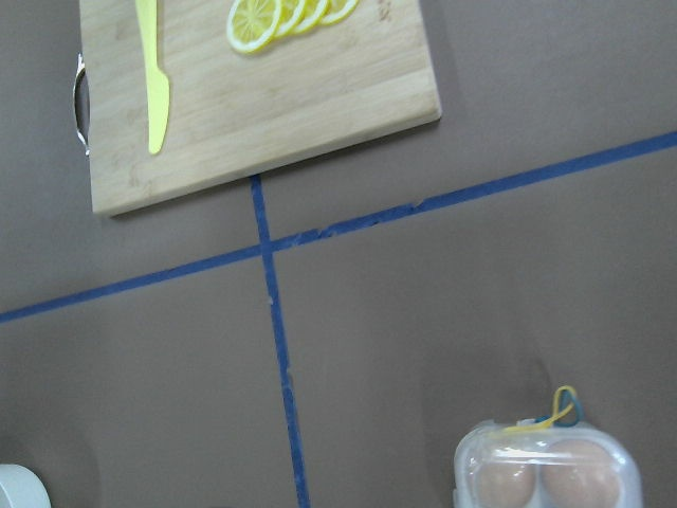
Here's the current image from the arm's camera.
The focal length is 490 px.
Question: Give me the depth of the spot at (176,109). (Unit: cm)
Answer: Approx. 43.6 centimeters.

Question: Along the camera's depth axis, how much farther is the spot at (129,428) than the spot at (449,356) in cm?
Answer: Approx. 7.9 centimeters.

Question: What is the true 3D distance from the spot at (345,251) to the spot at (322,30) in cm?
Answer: Approx. 18.1 centimeters.

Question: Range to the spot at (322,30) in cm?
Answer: Approx. 39.9 centimeters.

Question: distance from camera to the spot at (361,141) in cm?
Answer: Approx. 39.0 centimeters.

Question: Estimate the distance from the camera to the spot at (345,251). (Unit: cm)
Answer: Approx. 39.8 centimeters.

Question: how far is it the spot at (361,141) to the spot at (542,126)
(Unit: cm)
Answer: Approx. 13.6 centimeters.

